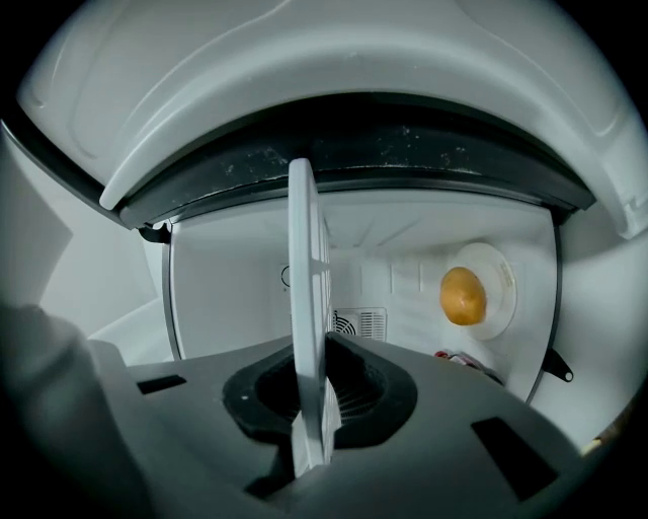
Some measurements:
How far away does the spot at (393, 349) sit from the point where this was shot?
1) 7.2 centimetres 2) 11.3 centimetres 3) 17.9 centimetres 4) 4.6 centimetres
1

